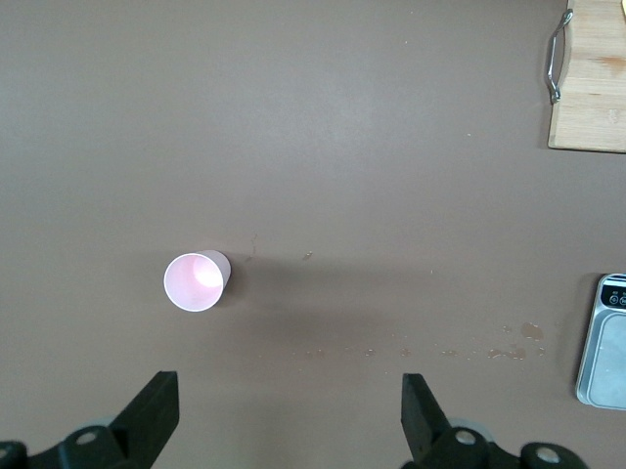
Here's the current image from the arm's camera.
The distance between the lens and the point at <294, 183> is 54.5cm.
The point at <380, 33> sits 51.1cm from the camera.
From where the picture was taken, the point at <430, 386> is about 58.9cm away.
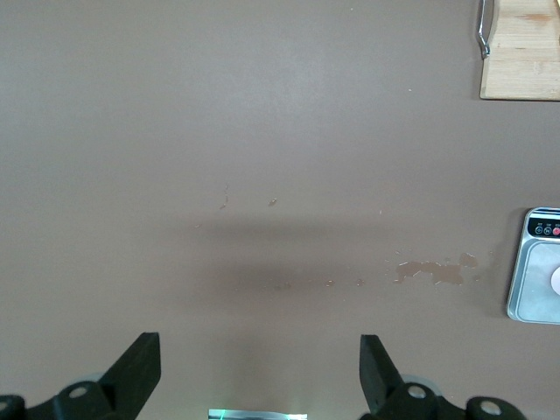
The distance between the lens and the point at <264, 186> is 57.7cm.
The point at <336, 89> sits 54.2cm from the camera.
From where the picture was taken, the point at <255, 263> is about 60.6cm away.
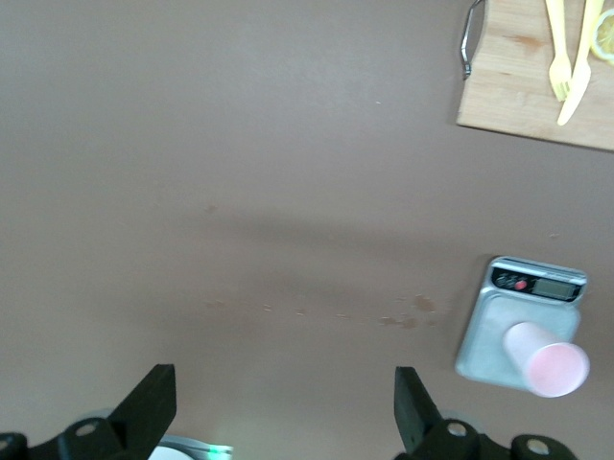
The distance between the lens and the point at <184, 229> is 56.9cm.
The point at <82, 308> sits 60.7cm from the camera.
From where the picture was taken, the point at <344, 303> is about 59.0cm away.
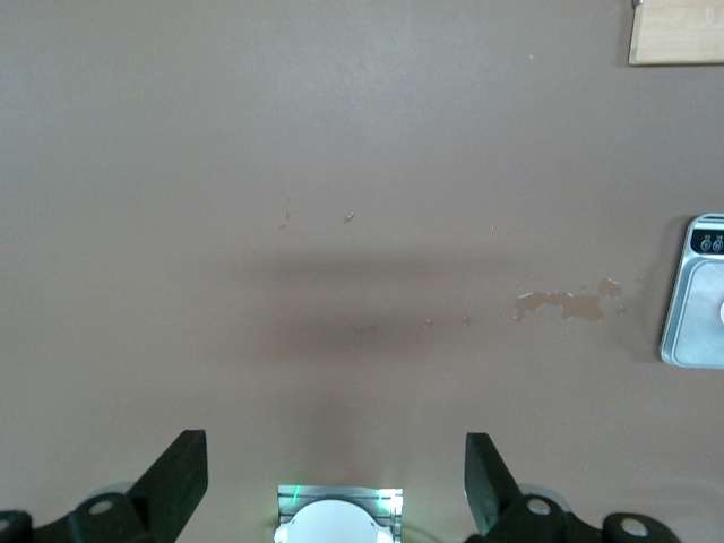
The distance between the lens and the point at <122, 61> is 52.1cm.
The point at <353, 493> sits 68.5cm from the camera.
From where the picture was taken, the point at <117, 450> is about 67.8cm away.
